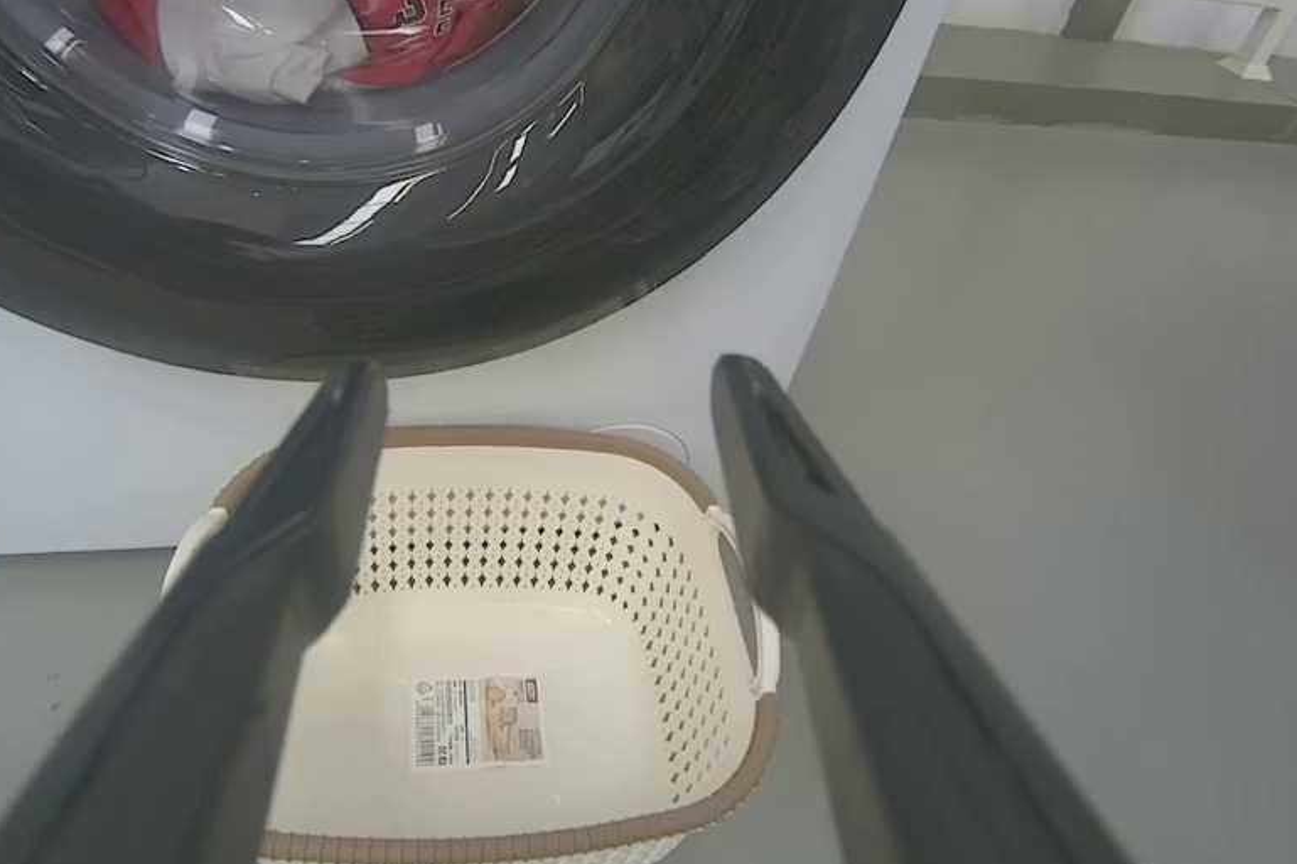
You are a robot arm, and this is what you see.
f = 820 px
Operator: What is the maximum extent of the paper label at (x=474, y=712)? Round it.
Robot: Roughly 8 cm.
